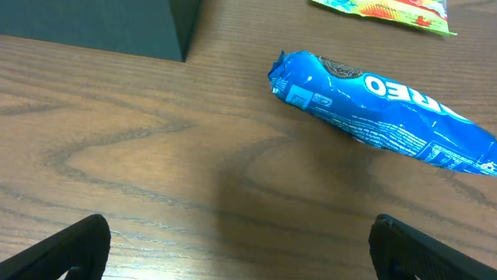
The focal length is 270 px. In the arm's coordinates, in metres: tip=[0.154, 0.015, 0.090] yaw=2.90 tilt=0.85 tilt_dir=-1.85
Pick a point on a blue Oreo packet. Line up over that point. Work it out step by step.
Blue Oreo packet: pixel (387, 114)
Going straight down, the gripper lands at: (232, 246)
Gap right in the picture: about 0.108 m
Gap up in the picture: about 0.086 m
Picture right, in the arm's axes = (cos(yaw), sin(yaw)) = (cos(2.90), sin(2.90)) = (-0.971, 0.239)
Picture up, in the arm's axes = (-sin(yaw), cos(yaw)) = (-0.239, -0.971)
Move = gap right * picture right + gap up * picture up = 0.108 * (-0.971, 0.239) + 0.086 * (-0.239, -0.971) = (-0.125, -0.058) m
New position = tip + move = (0.154, 0.015) + (-0.125, -0.058) = (0.029, -0.043) m
Distance to move = sqrt((-0.125)^2 + (-0.058)^2) = 0.138 m
Already lined up (within 0.02 m)? 0.138 >= 0.02, so no
